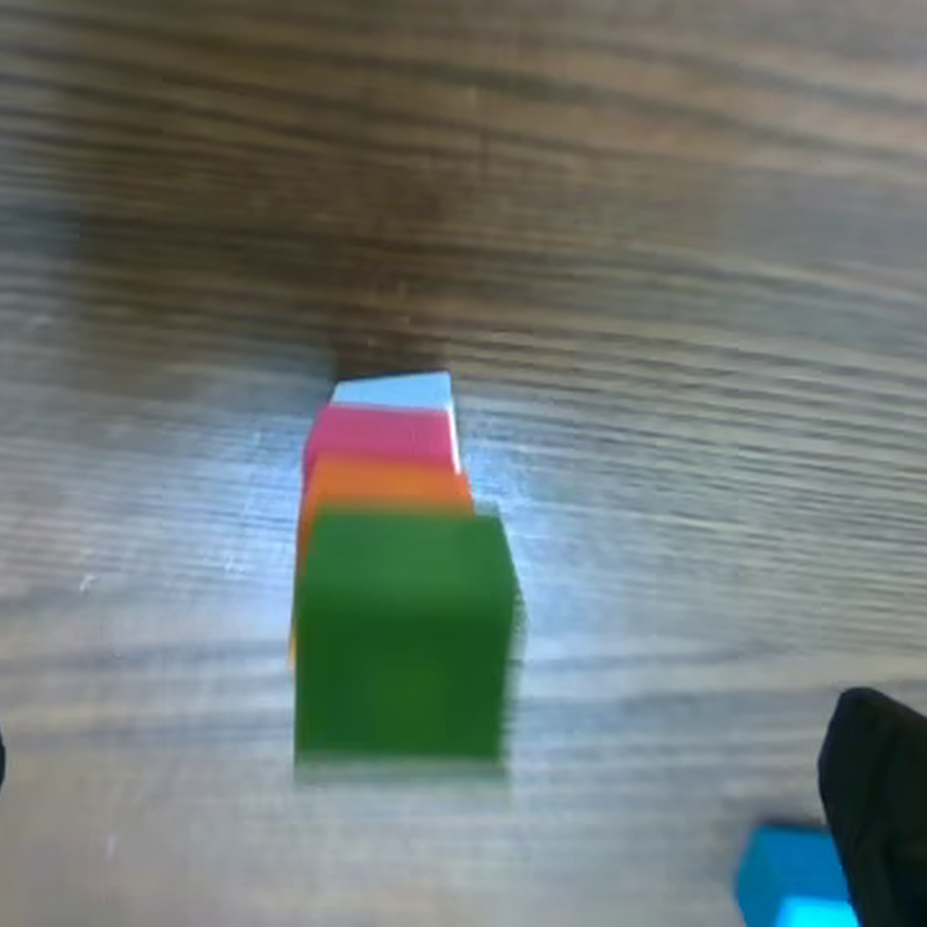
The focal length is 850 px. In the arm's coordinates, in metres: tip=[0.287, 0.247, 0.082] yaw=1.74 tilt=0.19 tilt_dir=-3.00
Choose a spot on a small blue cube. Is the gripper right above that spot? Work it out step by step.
Small blue cube: pixel (789, 874)
Where the gripper would land: (407, 731)
Gap right in the picture ≈ 0.101 m
Gap up in the picture ≈ -0.104 m
Picture right, in the arm's axes = (cos(yaw), sin(yaw)) = (cos(1.74), sin(1.74)) = (-0.168, 0.986)
Picture up, in the arm's axes = (-sin(yaw), cos(yaw)) = (-0.986, -0.168)
Move = gap right · picture right + gap up · picture up = 0.101 · (-0.168, 0.986) + (-0.104) · (-0.986, -0.168) = (0.086, 0.117) m
New position = tip + move = (0.287, 0.247) + (0.086, 0.117) = (0.373, 0.364) m
Length of the move = √(0.086² + 0.117²) = 0.145 m
Lined up (within 0.02 m)? 0.145 ≥ 0.02, so no
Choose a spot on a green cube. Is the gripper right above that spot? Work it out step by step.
Green cube: pixel (402, 639)
Where the gripper would land: (407, 731)
Gap right in the picture ≈ -0.001 m
Gap up in the picture ≈ 0.014 m
Picture right, in the arm's axes = (cos(yaw), sin(yaw)) = (cos(1.74), sin(1.74)) = (-0.168, 0.986)
Picture up, in the arm's axes = (-sin(yaw), cos(yaw)) = (-0.986, -0.168)
Move = gap right · picture right + gap up · picture up = -0.001 · (-0.168, 0.986) + 0.014 · (-0.986, -0.168) = (-0.014, -0.003) m
New position = tip + move = (0.287, 0.247) + (-0.014, -0.003) = (0.273, 0.244) m
Length of the move = √((-0.014)² + (-0.003)²) = 0.014 m
Lined up (within 0.02 m)? 0.014 < 0.02, so yes
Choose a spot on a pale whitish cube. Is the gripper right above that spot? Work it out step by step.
Pale whitish cube: pixel (397, 395)
Where the gripper would land: (407, 731)
Gap right in the picture ≈ -0.003 m
Gap up in the picture ≈ 0.021 m
Picture right, in the arm's axes = (cos(yaw), sin(yaw)) = (cos(1.74), sin(1.74)) = (-0.168, 0.986)
Picture up, in the arm's axes = (-sin(yaw), cos(yaw)) = (-0.986, -0.168)
Move = gap right · picture right + gap up · picture up = -0.003 · (-0.168, 0.986) + 0.021 · (-0.986, -0.168) = (-0.020, -0.006) m
New position = tip + move = (0.287, 0.247) + (-0.020, -0.006) = (0.267, 0.241) m
Length of the move = √((-0.020)² + (-0.006)²) = 0.021 m
Lined up (within 0.02 m)? 0.021 ≥ 0.02, so no
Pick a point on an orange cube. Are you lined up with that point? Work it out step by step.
Orange cube: pixel (387, 482)
Where the gripper would land: (407, 731)
Gap right in the picture ≈ -0.004 m
Gap up in the picture ≈ 0.019 m
Picture right, in the arm's axes = (cos(yaw), sin(yaw)) = (cos(1.74), sin(1.74)) = (-0.168, 0.986)
Picture up, in the arm's axes = (-sin(yaw), cos(yaw)) = (-0.986, -0.168)
Move = gap right · picture right + gap up · picture up = -0.004 · (-0.168, 0.986) + 0.019 · (-0.986, -0.168) = (-0.018, -0.007) m
New position = tip + move = (0.287, 0.247) + (-0.018, -0.007) = (0.269, 0.240) m
Length of the move = √((-0.018)² + (-0.007)²) = 0.019 m
Lined up (within 0.02 m)? 0.019 < 0.02, so yes
